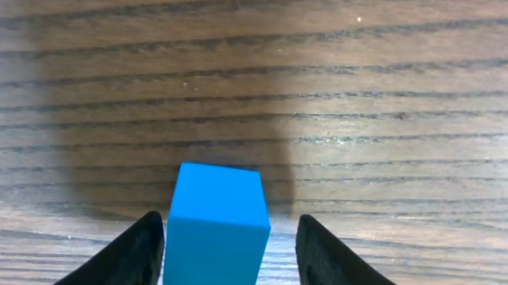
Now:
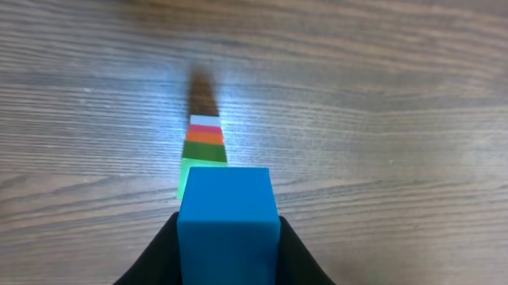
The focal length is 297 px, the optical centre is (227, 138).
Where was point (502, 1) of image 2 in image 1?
out of view
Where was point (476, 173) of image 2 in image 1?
out of view
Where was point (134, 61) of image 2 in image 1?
out of view
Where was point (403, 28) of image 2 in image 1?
out of view
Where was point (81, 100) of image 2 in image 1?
out of view
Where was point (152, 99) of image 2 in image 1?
out of view
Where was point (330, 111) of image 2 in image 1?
out of view
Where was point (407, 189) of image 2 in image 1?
out of view
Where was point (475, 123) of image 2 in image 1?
out of view
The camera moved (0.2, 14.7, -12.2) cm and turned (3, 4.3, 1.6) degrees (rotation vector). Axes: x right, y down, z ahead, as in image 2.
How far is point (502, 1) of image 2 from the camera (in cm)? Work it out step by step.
Same point in image 1: out of view, so can't triangulate
Depth ≈ 25.8 cm
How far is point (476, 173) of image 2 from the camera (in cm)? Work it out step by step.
Same point in image 1: out of view, so can't triangulate
Depth ≈ 31.8 cm
